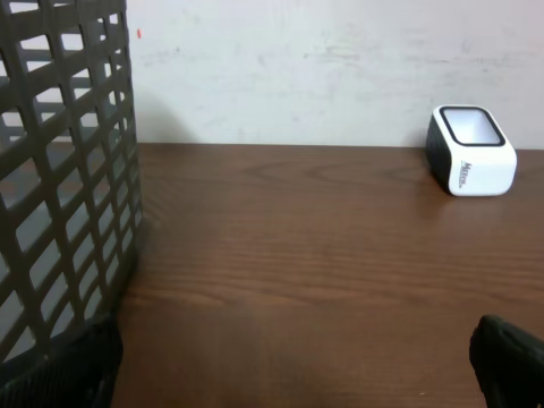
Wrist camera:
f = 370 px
width (the white barcode scanner near <468, 149>) (centimetres): 11.5
the white barcode scanner near <468, 149> observed depth (centimetres): 46.4
